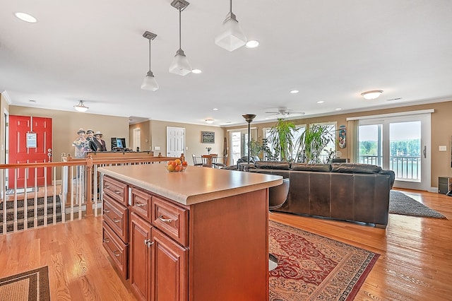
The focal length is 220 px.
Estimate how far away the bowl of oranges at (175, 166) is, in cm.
198.9
